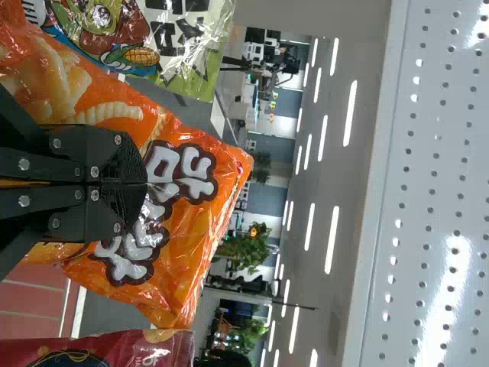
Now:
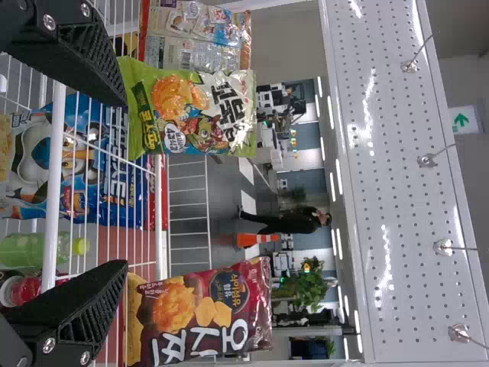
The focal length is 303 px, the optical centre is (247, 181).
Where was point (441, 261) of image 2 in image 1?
out of view
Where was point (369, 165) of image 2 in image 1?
[423, 177]
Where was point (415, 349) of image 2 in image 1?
out of view
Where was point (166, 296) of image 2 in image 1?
out of view
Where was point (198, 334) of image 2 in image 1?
out of view
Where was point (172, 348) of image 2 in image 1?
out of view
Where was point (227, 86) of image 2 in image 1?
out of view
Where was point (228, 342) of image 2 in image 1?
out of view
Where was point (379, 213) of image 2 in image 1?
[416, 273]
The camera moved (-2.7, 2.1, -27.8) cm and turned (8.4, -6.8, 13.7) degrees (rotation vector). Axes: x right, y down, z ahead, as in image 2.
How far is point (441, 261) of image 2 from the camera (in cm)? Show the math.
Same point in image 1: out of view, so can't triangulate
Estimated depth: about 47.9 cm
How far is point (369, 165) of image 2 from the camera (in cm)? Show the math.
Same point in image 1: (423, 177)
Lens distortion: small
With the camera's turn undone = (423, 177) rotated by (-8.4, 6.8, -13.7) degrees = (473, 173)
Parallax in x = 473 - 369 = 104 px
Pixels from centre = 473 - 247 = 226 px
Depth = (focal length * move right - pixels from centre * move ahead) / parallax = (303 * (-2.7) - 226 * (-27.8)) / 104 = (-818.1 - (-6282.8)) / 104 = 5464.7 / 104 = 52.5 cm
